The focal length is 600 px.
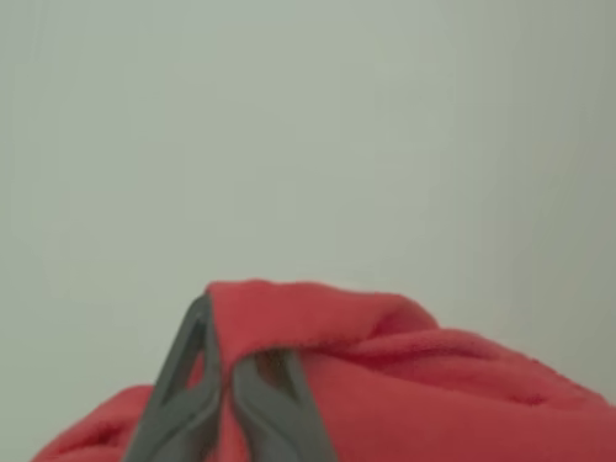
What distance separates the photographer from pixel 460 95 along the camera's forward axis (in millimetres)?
640

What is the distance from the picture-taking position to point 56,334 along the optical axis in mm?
395

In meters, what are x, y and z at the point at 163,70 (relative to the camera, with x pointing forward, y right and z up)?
(0.488, -0.116, 0.129)

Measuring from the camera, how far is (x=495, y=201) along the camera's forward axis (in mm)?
676

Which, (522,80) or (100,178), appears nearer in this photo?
(100,178)

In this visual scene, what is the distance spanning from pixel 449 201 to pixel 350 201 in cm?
11.6

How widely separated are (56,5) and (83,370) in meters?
0.27

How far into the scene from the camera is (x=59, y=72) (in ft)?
1.45

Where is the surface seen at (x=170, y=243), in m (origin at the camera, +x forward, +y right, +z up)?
(0.492, -0.113, -0.010)

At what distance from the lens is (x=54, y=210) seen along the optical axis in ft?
1.45

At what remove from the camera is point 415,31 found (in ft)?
2.00

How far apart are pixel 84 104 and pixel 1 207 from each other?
0.10m

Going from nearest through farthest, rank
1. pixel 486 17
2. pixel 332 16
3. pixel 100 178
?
pixel 100 178 → pixel 332 16 → pixel 486 17

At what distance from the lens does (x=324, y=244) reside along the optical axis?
0.59 meters

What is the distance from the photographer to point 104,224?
46.3cm

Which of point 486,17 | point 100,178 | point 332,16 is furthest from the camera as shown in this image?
point 486,17

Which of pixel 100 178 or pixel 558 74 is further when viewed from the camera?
pixel 558 74

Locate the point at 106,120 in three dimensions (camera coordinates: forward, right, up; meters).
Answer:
(0.464, -0.156, 0.087)

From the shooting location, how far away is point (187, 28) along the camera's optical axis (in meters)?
0.50

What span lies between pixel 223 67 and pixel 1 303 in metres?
0.27

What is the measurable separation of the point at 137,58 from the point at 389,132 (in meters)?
0.25

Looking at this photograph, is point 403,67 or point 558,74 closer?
point 403,67

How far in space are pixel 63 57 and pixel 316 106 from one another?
225mm
